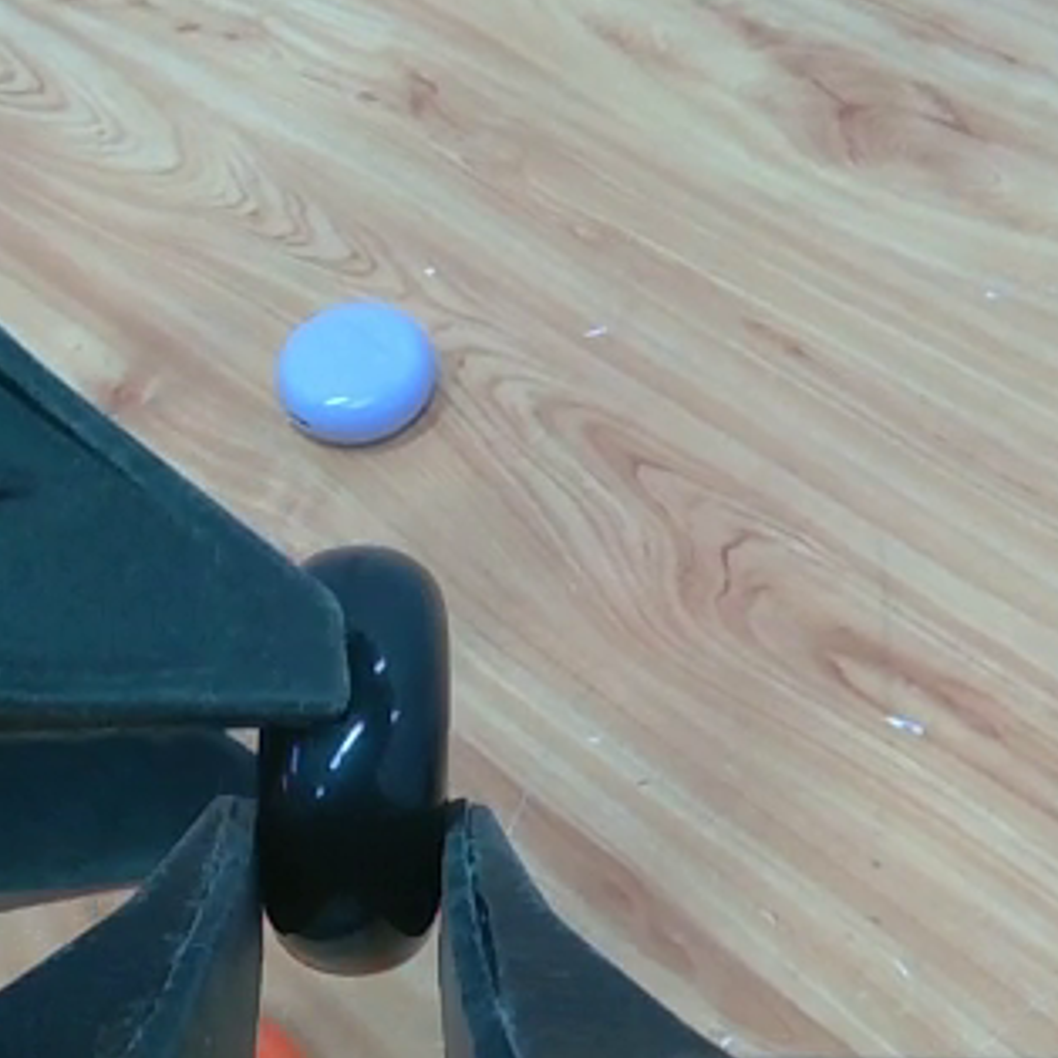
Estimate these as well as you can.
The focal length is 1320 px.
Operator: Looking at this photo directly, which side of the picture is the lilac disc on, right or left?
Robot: left
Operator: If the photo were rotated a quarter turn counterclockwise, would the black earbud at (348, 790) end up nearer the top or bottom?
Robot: bottom
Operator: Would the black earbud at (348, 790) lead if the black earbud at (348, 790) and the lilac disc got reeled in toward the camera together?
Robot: yes
